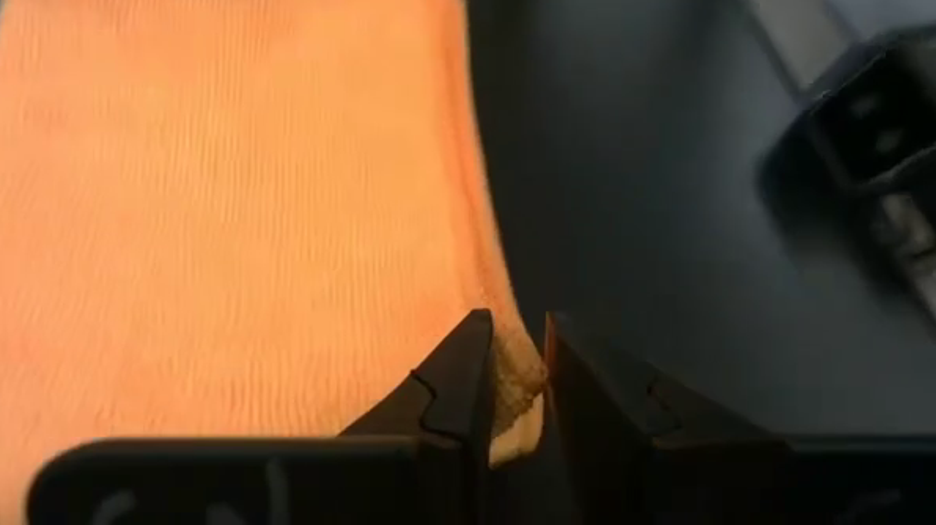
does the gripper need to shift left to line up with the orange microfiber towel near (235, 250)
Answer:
yes
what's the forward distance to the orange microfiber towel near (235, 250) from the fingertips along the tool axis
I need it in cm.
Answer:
Something like 4 centimetres.
